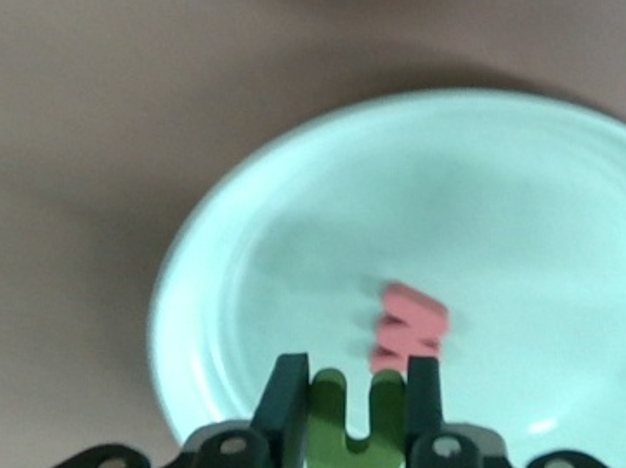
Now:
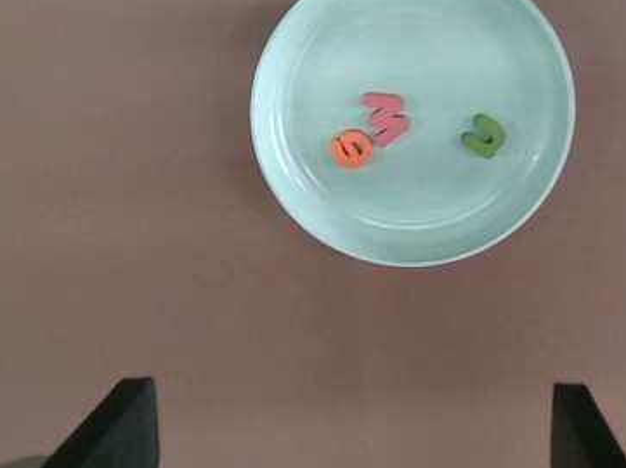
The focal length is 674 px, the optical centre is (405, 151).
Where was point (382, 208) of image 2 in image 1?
hidden
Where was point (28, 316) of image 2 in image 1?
out of view
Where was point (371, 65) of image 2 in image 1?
[423, 242]
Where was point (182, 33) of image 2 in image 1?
[88, 52]
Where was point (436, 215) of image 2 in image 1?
out of view
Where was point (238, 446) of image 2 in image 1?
out of view
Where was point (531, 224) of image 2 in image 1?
out of view
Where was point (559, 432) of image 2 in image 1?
on the gripper
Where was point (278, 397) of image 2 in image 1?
out of view
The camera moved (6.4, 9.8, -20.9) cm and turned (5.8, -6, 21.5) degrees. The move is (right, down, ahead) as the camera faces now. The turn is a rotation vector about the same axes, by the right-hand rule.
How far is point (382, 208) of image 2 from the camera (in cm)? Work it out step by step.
Match in image 1: hidden, so can't triangulate
Depth ≈ 45.2 cm
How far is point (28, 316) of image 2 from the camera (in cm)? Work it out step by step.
Match in image 1: out of view, so can't triangulate
Depth ≈ 48.0 cm
